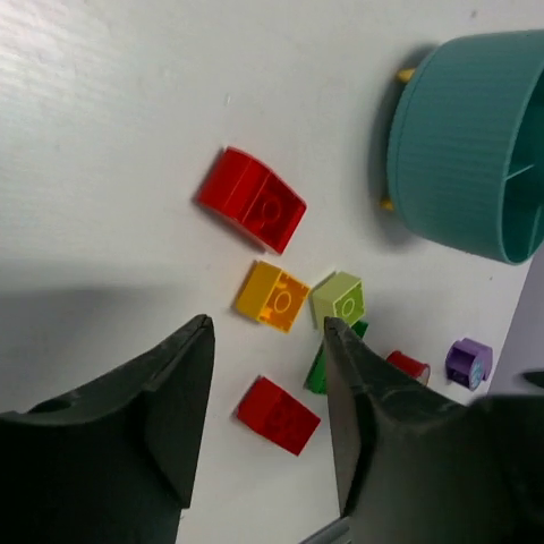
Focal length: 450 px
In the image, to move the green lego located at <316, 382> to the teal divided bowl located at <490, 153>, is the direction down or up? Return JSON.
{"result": "up"}

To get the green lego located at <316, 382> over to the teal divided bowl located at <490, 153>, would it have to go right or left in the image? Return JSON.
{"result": "right"}

